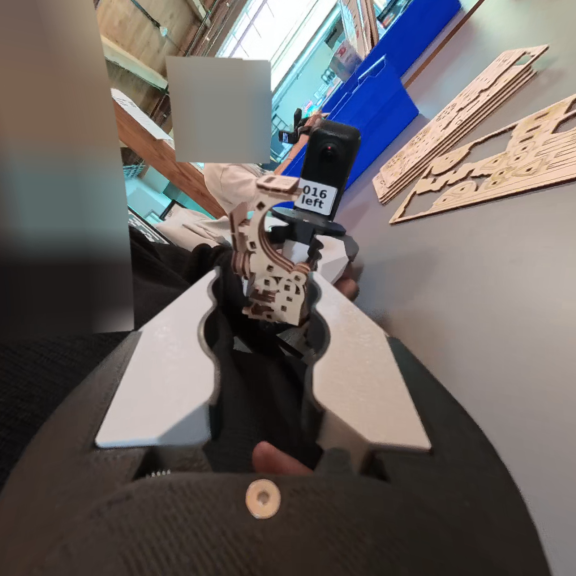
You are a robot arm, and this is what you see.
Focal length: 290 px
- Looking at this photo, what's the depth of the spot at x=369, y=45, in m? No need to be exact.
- It's 1.07m away.
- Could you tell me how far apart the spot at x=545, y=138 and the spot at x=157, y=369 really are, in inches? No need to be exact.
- Approximately 11in.
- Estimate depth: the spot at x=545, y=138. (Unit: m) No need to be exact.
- 0.22m or so.
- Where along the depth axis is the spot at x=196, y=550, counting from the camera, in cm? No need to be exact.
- Roughly 4cm from the viewpoint.
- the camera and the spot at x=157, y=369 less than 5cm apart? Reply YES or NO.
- NO
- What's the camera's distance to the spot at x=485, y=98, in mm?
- Estimated at 318mm.
